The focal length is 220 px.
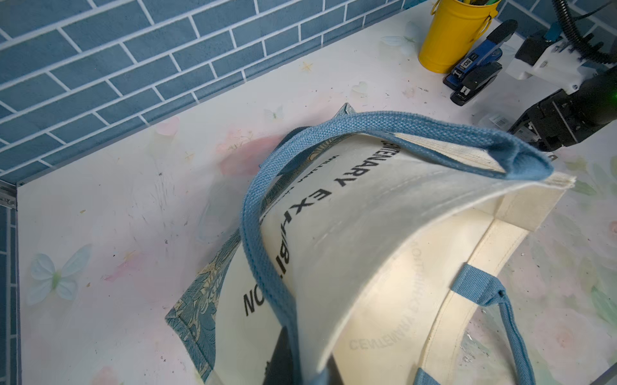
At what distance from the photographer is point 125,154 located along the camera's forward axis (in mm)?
446

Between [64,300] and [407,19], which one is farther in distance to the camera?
[407,19]

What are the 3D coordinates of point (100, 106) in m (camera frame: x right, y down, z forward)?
(-0.401, -0.184, 0.429)

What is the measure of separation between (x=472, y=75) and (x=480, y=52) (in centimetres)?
4.6

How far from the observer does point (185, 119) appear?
471 mm

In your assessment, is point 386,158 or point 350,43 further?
point 350,43

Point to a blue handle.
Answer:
[251,234]

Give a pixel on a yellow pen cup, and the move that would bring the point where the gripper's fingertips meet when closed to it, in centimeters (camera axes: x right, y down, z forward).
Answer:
[454, 33], offset (28.2, -34.6, 30.4)

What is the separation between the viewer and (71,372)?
0.312m

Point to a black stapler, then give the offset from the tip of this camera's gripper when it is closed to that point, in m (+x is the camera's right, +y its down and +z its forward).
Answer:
[474, 76], offset (0.321, -0.274, 0.307)

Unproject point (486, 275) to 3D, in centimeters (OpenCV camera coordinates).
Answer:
(20.7, 7.5, 24.2)

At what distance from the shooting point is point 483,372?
0.291m

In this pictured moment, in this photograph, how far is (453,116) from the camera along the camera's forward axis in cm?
43.9

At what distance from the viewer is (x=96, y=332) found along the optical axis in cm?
32.9

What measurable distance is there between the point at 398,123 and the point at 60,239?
1.856 feet

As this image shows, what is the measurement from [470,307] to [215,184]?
0.425 m

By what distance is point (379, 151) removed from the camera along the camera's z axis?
14.7 centimetres

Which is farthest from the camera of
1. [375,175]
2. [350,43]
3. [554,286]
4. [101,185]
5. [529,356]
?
[350,43]

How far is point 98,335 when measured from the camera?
1.075 feet

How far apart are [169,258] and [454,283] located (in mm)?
418
